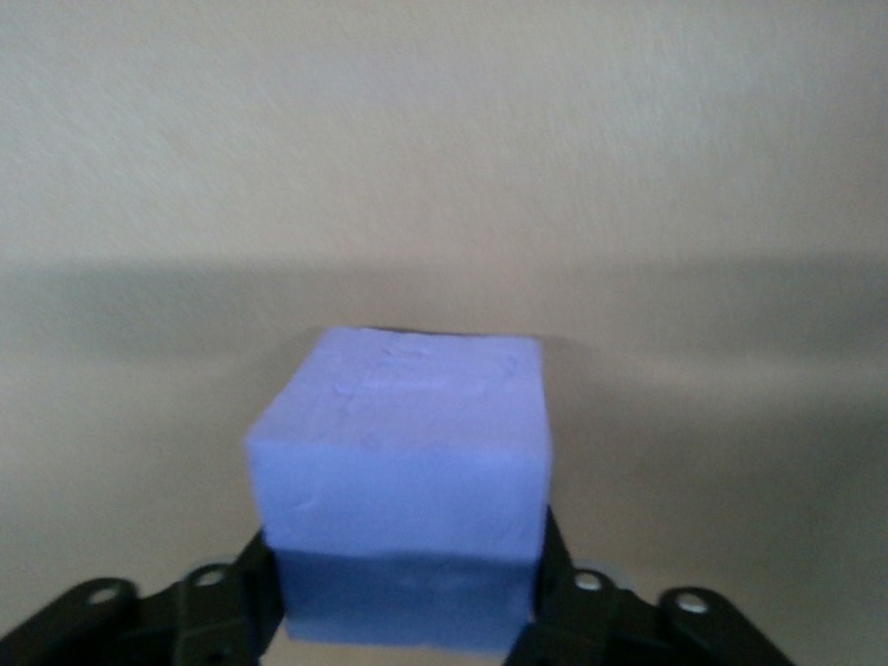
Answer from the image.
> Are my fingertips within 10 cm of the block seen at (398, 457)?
yes
